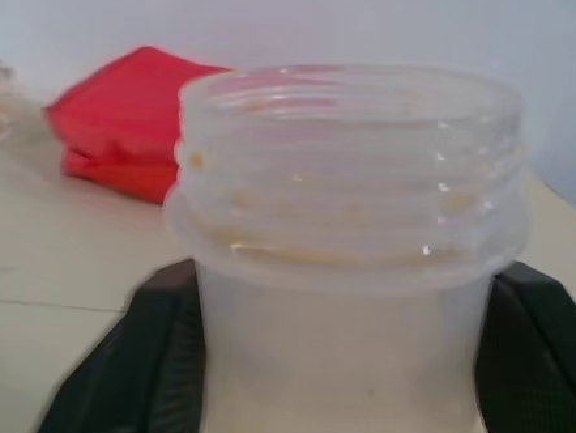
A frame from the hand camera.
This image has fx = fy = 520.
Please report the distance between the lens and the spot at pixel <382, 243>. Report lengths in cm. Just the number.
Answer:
6.7
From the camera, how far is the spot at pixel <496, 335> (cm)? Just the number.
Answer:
7.4
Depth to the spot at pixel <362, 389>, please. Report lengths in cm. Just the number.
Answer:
7.5
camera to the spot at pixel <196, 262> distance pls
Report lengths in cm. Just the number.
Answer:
7.6
